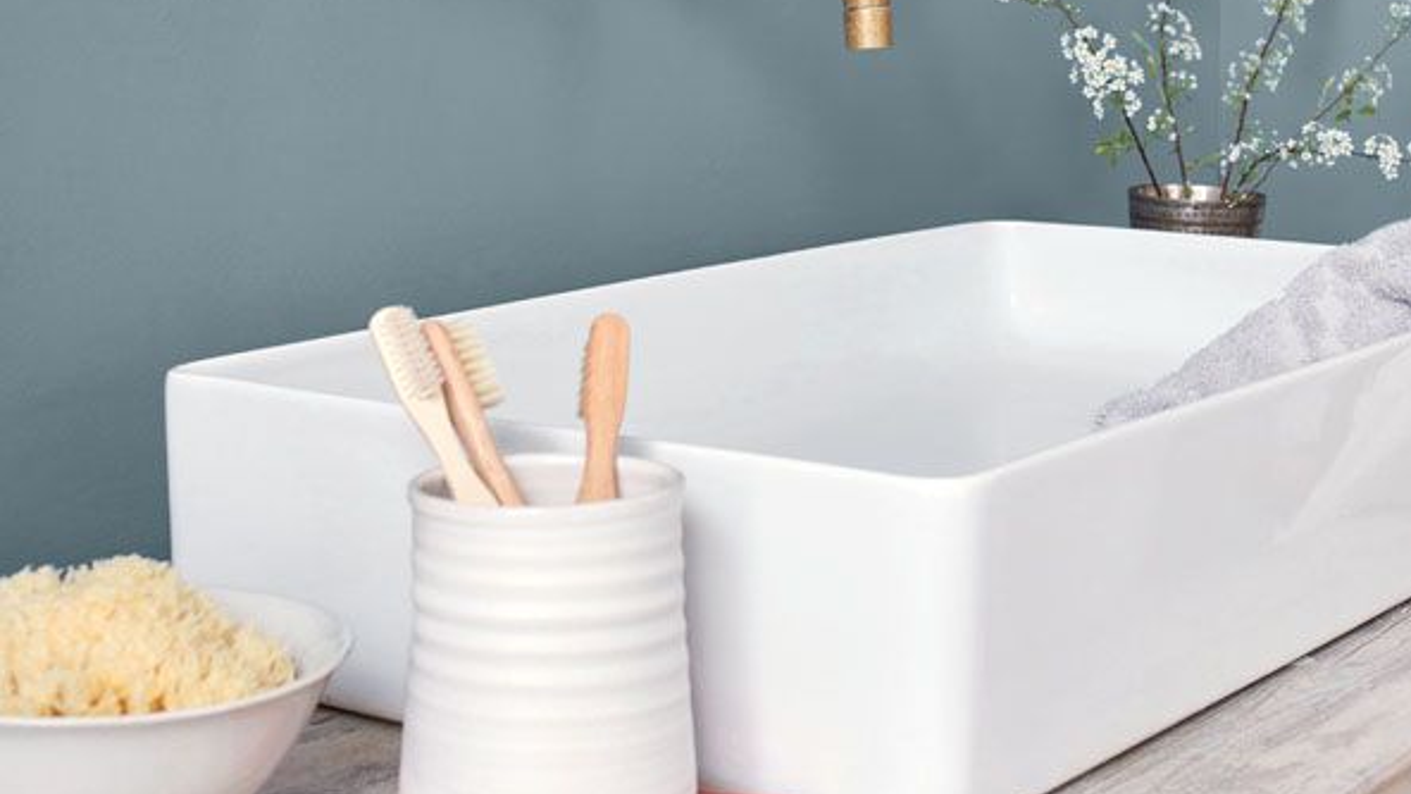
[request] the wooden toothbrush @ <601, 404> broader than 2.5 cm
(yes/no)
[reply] no
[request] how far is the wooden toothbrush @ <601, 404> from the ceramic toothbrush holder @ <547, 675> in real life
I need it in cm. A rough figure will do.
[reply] around 8 cm
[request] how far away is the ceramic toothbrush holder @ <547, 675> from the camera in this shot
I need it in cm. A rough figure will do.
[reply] around 105 cm
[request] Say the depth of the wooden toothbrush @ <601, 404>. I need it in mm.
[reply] around 1104 mm
